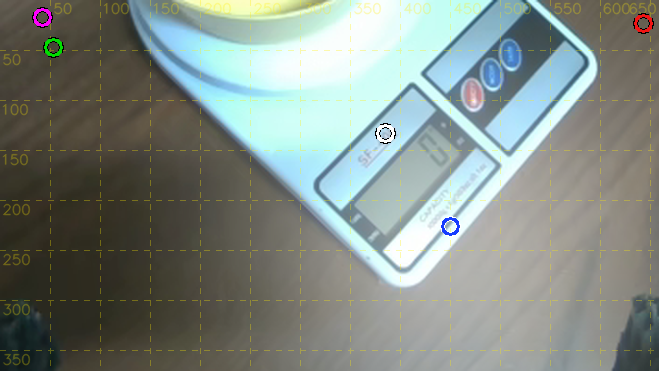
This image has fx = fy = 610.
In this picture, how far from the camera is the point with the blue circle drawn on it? 10.4 in
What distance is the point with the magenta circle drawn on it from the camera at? 11.8 in
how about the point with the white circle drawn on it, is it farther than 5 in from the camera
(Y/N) Y
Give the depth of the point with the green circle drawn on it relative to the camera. 11.7 in
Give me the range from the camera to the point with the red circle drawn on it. 12.3 in
